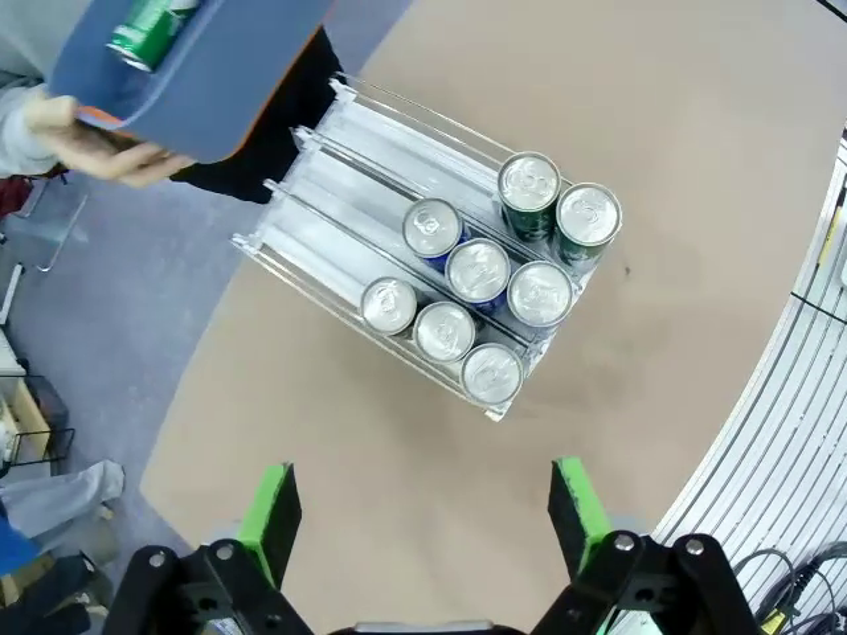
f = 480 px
camera to the green can located at (x=146, y=39) distance pls
Roughly is fine.
~301 mm
20 mm of clearance, enough for the blue can located at (x=433, y=225)? (yes/no)
No
Report the depth value at the blue can located at (x=433, y=225). Roughly is fine.
~384 mm
Not the pixel distance, the real one: how far is the blue can located at (x=433, y=225) from the blue bin located at (x=199, y=106)? Roughly is fine.
~205 mm
